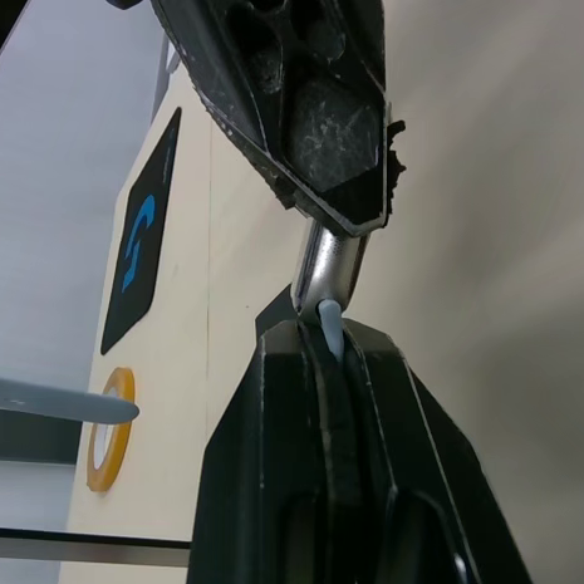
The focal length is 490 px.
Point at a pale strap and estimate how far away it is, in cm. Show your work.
Location: (332, 328)
Edges: (327, 299), (339, 360)
Size in pixels = sqrt((339 - 327)^2 + (360 - 299)^2) = 62 px
True size ≈ 1.0 cm
Depth = focal length * true size / size in pixels = 490 * 1.0 / 62 = 7.9 cm
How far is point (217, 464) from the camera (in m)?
0.062
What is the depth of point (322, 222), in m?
0.074
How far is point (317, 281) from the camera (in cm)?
8.0
